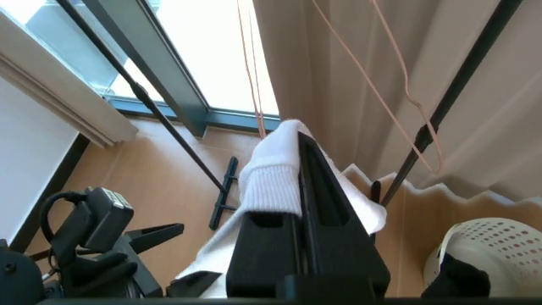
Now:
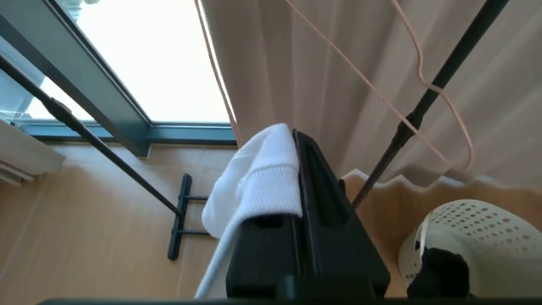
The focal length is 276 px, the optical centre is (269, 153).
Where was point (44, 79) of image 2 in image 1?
[130, 63]
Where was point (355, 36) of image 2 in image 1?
[391, 47]
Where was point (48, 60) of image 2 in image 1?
[135, 49]
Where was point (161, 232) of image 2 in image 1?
[207, 204]
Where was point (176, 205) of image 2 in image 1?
[222, 183]
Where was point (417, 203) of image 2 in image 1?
[456, 214]
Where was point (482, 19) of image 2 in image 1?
[478, 49]
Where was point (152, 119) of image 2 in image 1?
[210, 105]
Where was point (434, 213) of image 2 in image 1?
[466, 226]
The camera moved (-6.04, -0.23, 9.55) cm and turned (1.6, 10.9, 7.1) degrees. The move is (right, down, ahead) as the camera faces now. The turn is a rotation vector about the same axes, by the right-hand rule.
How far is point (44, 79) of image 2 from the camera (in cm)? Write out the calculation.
In image 1: (130, 63)
Lens distortion: too large to triangulate
Estimated depth: about 120.3 cm
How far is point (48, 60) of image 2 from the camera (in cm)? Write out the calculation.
In image 1: (135, 49)
Lens distortion: small
Corrected for the turn = (135, 49) rotated by (-1.6, -10.9, -7.1) degrees = (51, 68)
Disparity in y = 68 - 60 = 8 px, too small to triangulate
Estimated depth: about 88.0 cm
